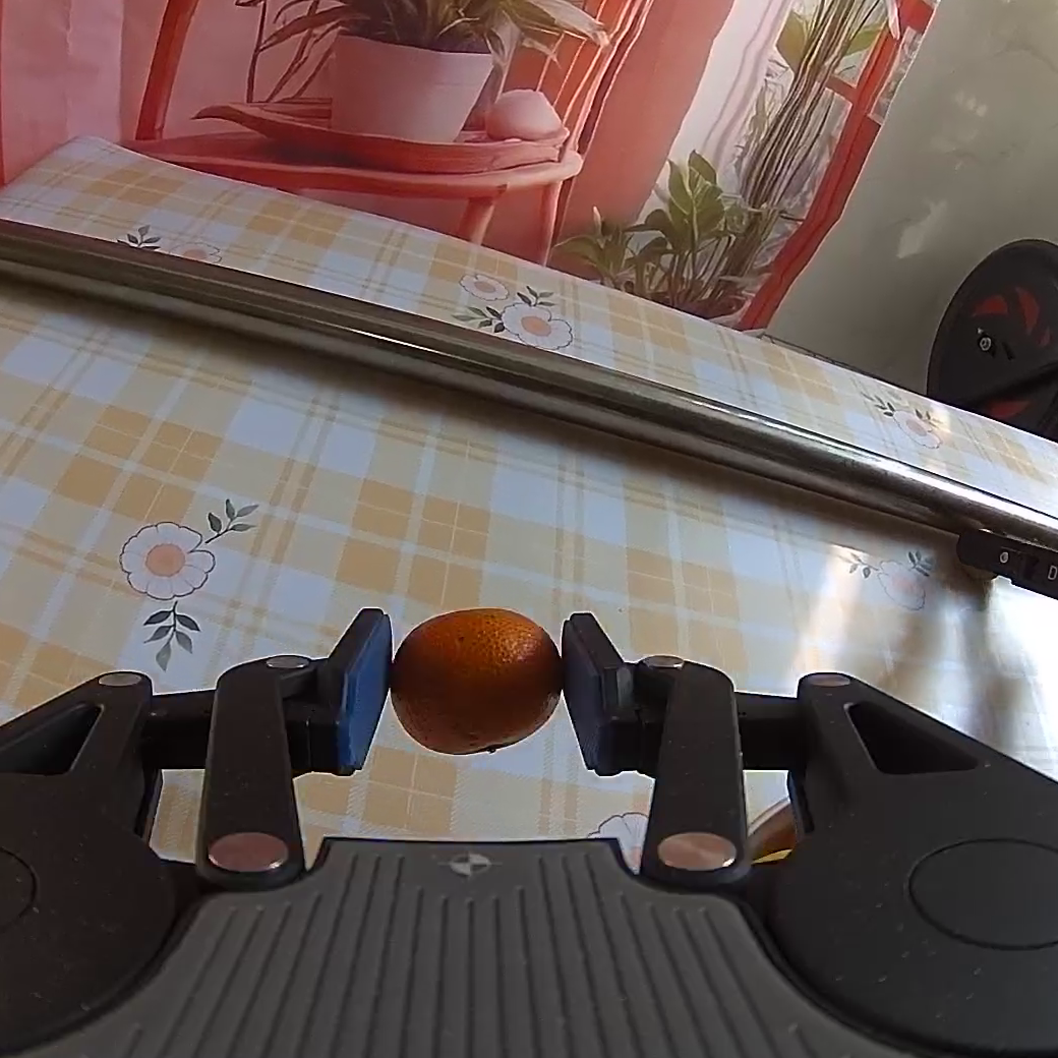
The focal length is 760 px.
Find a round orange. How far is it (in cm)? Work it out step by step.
Pixel: (472, 676)
Edges: (467, 609), (485, 749)
Size in pixels = √((485 - 467)² + (749 - 609)²) = 141 px
Real size ≈ 2.8 cm
Depth = focal length × real size / size in pixels = 760 × 2.8 / 141 = 15.1 cm
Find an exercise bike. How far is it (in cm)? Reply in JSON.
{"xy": [1043, 345], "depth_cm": 99.6}
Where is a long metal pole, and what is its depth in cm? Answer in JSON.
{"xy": [262, 308], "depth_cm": 30.6}
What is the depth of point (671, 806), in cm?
6.7
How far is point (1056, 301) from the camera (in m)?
0.98
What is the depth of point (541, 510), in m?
0.29
